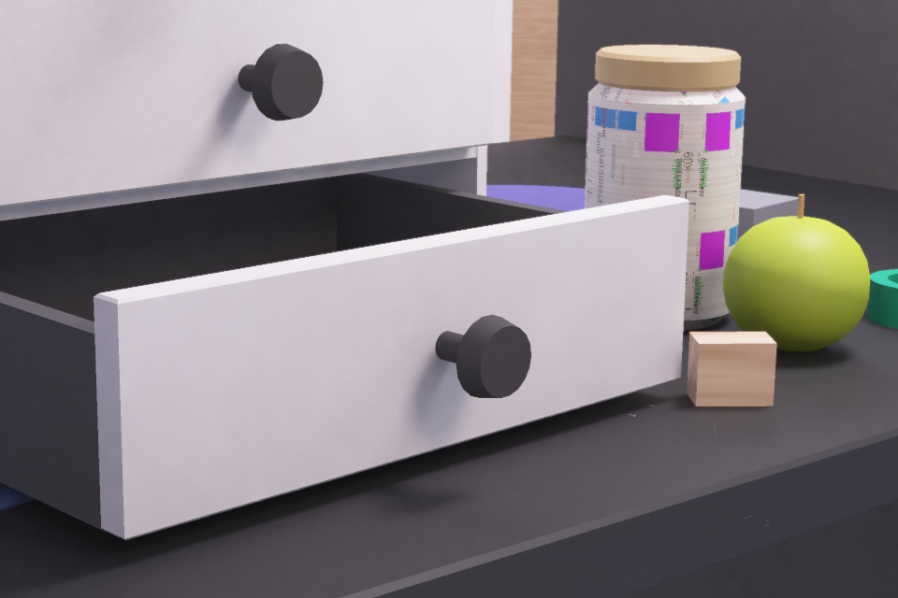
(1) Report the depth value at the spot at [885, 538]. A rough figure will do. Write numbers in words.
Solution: one hundred twenty-two centimetres
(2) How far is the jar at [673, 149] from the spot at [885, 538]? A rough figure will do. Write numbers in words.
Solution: fifty-six centimetres
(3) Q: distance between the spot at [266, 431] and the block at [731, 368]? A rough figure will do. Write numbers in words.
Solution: twenty-one centimetres
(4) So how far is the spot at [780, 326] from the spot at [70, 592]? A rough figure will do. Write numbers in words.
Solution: thirty-five centimetres
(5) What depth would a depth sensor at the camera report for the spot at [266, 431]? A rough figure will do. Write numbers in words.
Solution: fifty-three centimetres
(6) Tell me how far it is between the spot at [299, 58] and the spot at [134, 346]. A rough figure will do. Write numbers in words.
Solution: sixteen centimetres
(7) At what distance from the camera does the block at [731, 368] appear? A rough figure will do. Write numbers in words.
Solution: sixty-seven centimetres
